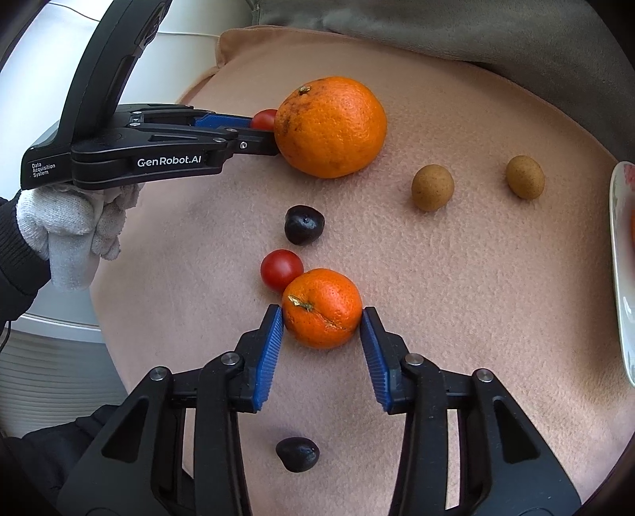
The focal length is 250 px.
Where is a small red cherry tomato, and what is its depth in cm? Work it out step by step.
Location: (281, 266)
Edge pixels: (264, 283), (295, 254)
Span in the image = √((295 - 264)² + (283 - 254)²) = 42 px
Physical span ≈ 2.4 cm
Distance from the camera = focal length · physical span / span in the image = 250 · 2.4 / 42 = 14.3 cm
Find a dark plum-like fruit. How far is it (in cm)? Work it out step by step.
Location: (303, 221)
Edge pixels: (285, 223), (324, 228)
Span in the image = √((324 - 285)² + (228 - 223)²) = 39 px
Physical span ≈ 2.2 cm
Distance from the camera = focal length · physical span / span in the image = 250 · 2.2 / 39 = 14.1 cm
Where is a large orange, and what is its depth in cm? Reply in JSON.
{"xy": [329, 128], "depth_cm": 11.7}
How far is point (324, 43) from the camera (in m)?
0.206
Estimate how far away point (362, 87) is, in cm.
12.0
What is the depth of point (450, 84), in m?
0.147
